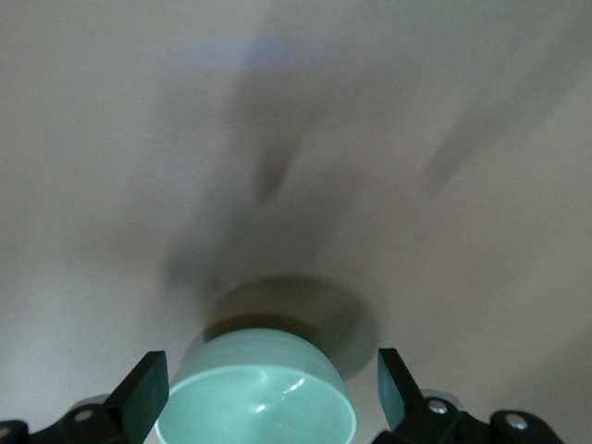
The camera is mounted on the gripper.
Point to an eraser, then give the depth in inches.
No eraser in view.
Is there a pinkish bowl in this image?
No.
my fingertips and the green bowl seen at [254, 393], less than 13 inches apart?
Yes.
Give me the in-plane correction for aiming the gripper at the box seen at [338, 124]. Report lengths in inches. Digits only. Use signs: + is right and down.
Not in frame.
